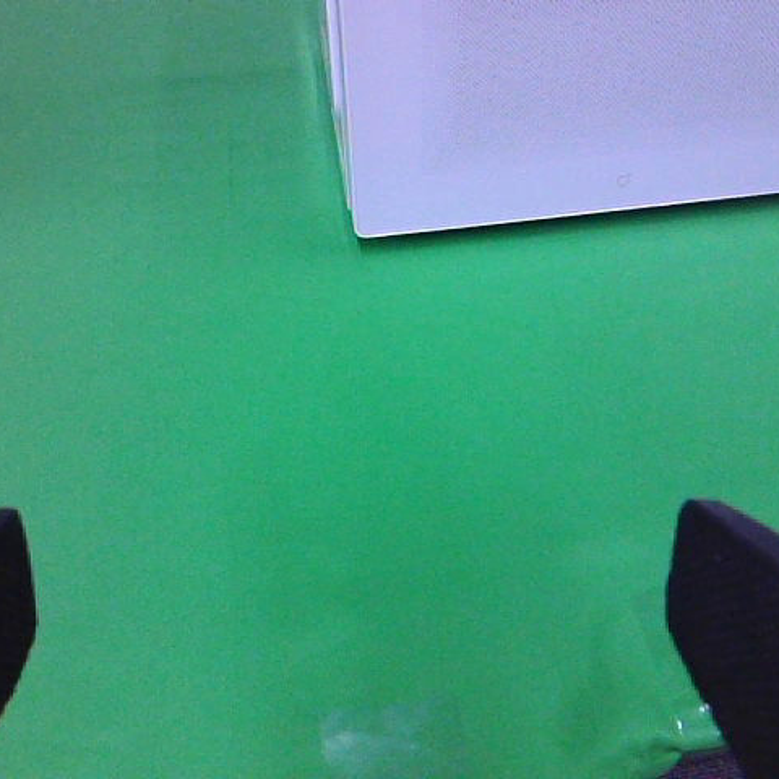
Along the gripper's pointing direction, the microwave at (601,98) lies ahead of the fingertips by 16 in.
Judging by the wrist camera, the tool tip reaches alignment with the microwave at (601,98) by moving up.
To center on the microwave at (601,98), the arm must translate right.
